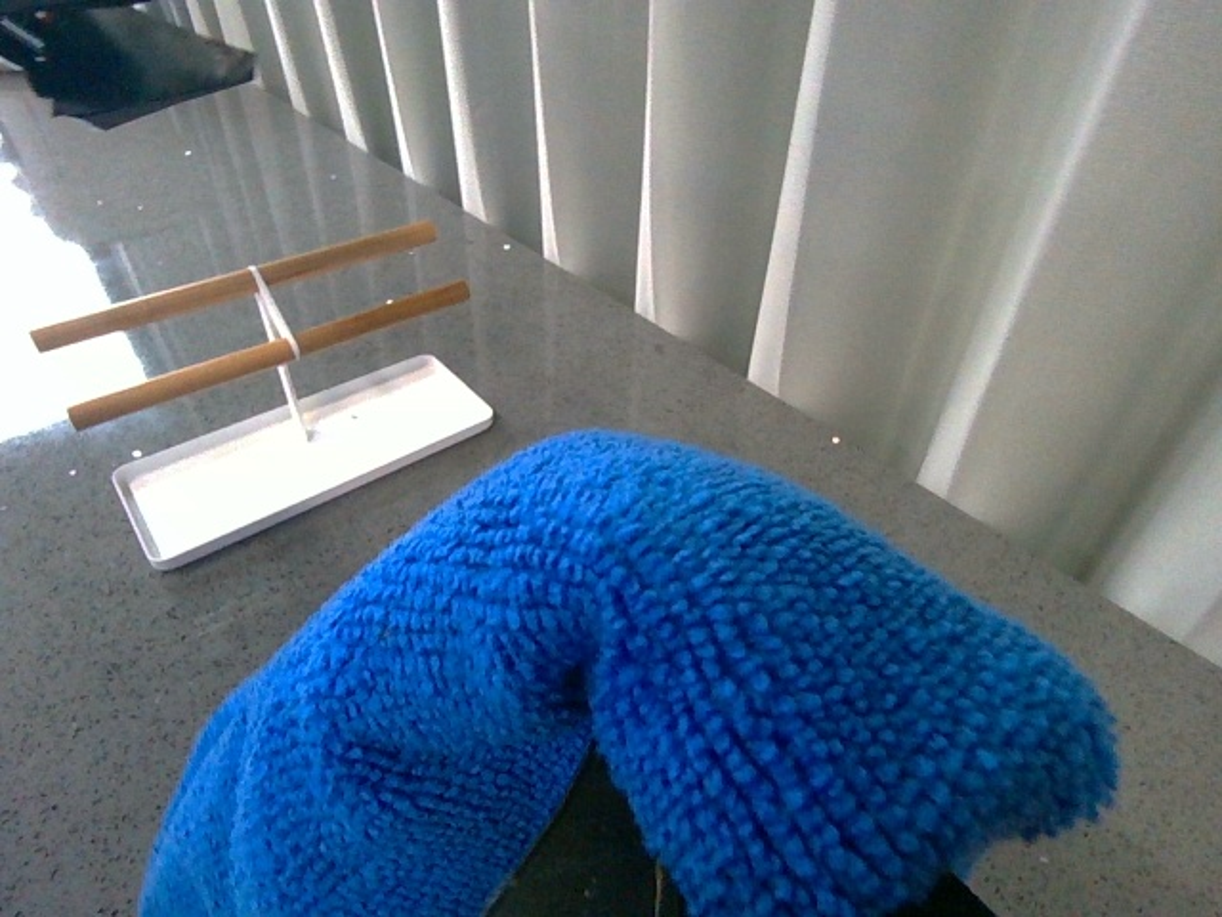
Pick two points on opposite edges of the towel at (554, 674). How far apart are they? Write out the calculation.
Physical span: about 9.5 cm
Endpoints: (256, 674), (1077, 674)
Span in pixels = 1077 - 256 = 821 px
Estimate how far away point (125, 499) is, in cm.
50.4
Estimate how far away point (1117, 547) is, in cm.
48.4
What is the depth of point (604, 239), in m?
0.753
